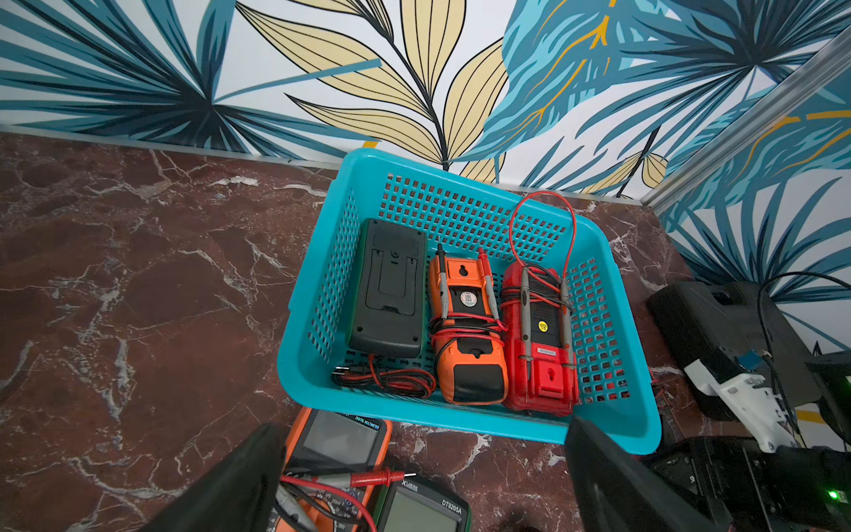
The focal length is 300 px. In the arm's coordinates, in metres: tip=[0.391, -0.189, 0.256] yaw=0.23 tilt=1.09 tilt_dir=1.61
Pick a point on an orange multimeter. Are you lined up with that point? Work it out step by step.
Orange multimeter: at (465, 324)
Where the gripper would land if lowered vertically: (346, 461)
Error right in the image ≈ 0.116 m
Error up in the image ≈ 0.126 m
Image right, in the arm's axes = (cos(yaw), sin(yaw)) = (cos(0.23), sin(0.23)) = (0.974, 0.228)
Image up, in the arm's axes = (-sin(yaw), cos(yaw)) = (-0.228, 0.974)
Move = error right × image right + error up × image up = 0.116 × (0.974, 0.228) + 0.126 × (-0.228, 0.974) = (0.084, 0.149) m
Target = tip + move = (0.391, -0.189) + (0.084, 0.149) = (0.475, -0.040) m
Length of the move = √(0.084² + 0.149²) = 0.171 m
Lined up (within 0.02 m)? 0.171 ≥ 0.02, so no
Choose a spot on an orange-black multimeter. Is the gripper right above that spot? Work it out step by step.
Orange-black multimeter: at (335, 442)
Where the gripper would land if lowered vertically: (346, 461)
Error right in the image ≈ -0.011 m
Error up in the image ≈ 0.013 m
Image right, in the arm's axes = (cos(yaw), sin(yaw)) = (cos(0.23), sin(0.23)) = (0.974, 0.228)
Image up, in the arm's axes = (-sin(yaw), cos(yaw)) = (-0.228, 0.974)
Move = error right × image right + error up × image up = -0.011 × (0.974, 0.228) + 0.013 × (-0.228, 0.974) = (-0.014, 0.010) m
Target = tip + move = (0.391, -0.189) + (-0.014, 0.010) = (0.377, -0.179) m
Length of the move = √((-0.014)² + 0.010²) = 0.017 m
Lined up (within 0.02 m)? 0.017 < 0.02, so yes
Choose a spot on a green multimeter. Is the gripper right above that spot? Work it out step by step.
Green multimeter: at (415, 506)
Where the gripper would land if lowered vertically: (346, 461)
Error right in the image ≈ 0.066 m
Error up in the image ≈ -0.031 m
Image right, in the arm's axes = (cos(yaw), sin(yaw)) = (cos(0.23), sin(0.23)) = (0.974, 0.228)
Image up, in the arm's axes = (-sin(yaw), cos(yaw)) = (-0.228, 0.974)
Move = error right × image right + error up × image up = 0.066 × (0.974, 0.228) + (-0.031) × (-0.228, 0.974) = (0.071, -0.015) m
Target = tip + move = (0.391, -0.189) + (0.071, -0.015) = (0.462, -0.204) m
Length of the move = √(0.071² + (-0.015)²) = 0.073 m
Lined up (within 0.02 m)? 0.073 ≥ 0.02, so no
